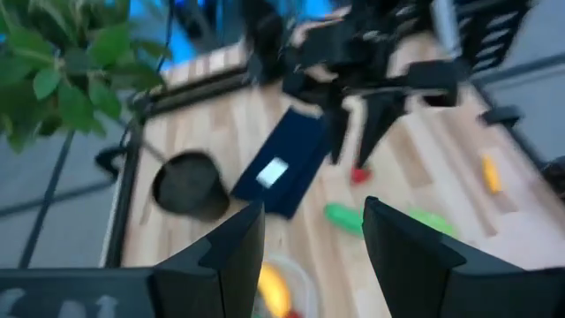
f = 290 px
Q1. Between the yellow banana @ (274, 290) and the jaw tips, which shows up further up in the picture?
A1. the jaw tips

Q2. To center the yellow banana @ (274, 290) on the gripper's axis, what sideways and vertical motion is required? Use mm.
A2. left by 27 millimeters / down by 254 millimeters

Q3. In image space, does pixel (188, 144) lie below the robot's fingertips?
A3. no

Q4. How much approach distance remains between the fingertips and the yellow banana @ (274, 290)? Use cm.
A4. 22.2 centimeters

